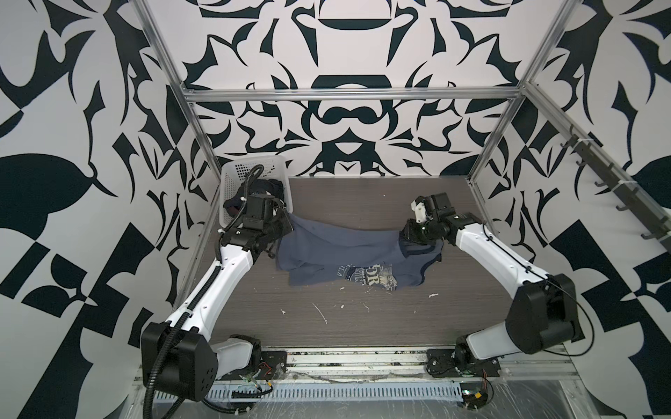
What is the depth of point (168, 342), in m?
0.382
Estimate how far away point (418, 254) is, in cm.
95.1
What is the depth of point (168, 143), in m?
0.910
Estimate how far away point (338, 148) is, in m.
1.171
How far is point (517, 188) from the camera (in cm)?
99.5
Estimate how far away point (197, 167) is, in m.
1.083
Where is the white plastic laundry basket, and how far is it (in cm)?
(233, 174), 117.0 cm
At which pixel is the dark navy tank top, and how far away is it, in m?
(274, 188), 1.065 m
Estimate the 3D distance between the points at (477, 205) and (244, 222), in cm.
99.7
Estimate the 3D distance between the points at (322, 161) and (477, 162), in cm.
70.4
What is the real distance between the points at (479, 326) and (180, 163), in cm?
115.1
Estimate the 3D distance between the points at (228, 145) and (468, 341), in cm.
110.4
